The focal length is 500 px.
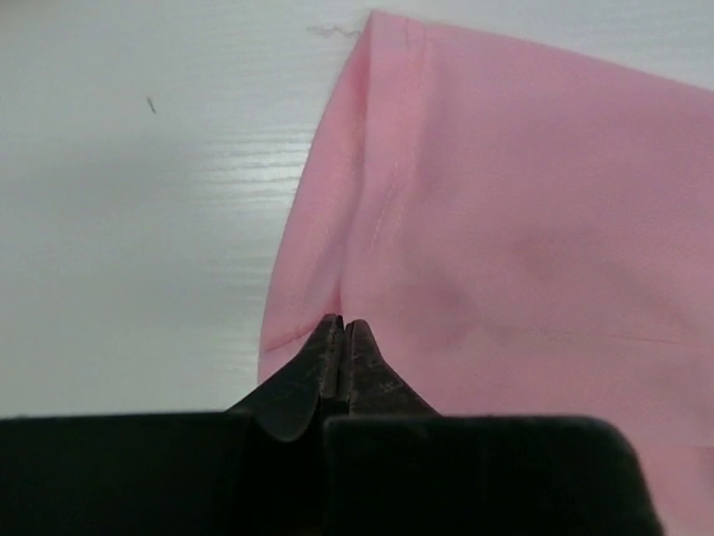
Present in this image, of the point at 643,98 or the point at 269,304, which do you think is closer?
the point at 643,98

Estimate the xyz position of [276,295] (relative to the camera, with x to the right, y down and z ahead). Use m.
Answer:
(-0.034, 0.011, 0.210)

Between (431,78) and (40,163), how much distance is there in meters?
0.167

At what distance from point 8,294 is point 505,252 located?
0.218 metres

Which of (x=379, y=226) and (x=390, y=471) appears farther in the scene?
(x=379, y=226)

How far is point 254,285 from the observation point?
0.691 feet

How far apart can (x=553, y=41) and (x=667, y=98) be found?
0.148 feet

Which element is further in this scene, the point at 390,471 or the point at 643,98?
the point at 643,98

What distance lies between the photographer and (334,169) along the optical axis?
0.646 ft

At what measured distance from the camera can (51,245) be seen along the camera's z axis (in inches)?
8.64

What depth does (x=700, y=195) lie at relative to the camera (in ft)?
0.582

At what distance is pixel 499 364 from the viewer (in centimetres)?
19.7

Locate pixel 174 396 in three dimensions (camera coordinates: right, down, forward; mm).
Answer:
(-82, 58, 225)

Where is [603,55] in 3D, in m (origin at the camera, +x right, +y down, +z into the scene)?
(0.089, -0.077, 0.178)

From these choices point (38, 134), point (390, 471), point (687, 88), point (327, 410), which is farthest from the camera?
point (38, 134)

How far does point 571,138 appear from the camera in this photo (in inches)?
7.17

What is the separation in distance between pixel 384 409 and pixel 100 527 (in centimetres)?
5.4

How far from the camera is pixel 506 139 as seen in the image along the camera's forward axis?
185 millimetres

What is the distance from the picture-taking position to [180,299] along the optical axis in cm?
21.6

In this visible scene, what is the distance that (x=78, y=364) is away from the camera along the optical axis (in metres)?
0.228

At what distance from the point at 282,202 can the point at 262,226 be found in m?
0.013

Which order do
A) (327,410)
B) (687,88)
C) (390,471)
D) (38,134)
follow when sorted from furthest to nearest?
(38,134) > (687,88) > (327,410) > (390,471)

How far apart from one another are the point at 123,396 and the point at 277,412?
181 mm
